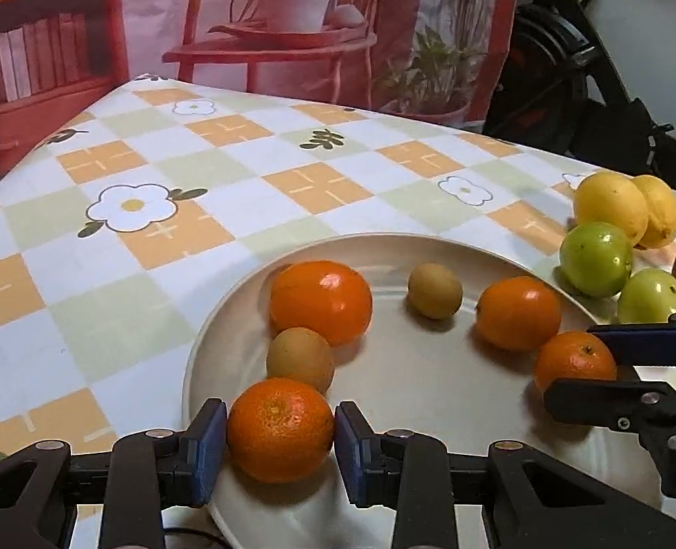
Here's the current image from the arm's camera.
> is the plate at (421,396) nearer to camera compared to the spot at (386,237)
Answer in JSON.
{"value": true}
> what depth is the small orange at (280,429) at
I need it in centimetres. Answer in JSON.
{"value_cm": 14.5}
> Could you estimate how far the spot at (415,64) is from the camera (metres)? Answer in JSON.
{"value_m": 1.072}
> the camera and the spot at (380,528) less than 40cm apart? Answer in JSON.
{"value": true}
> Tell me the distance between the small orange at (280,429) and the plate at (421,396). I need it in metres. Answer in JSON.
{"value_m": 0.083}
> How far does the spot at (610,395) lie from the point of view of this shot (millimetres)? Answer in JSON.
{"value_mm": 163}
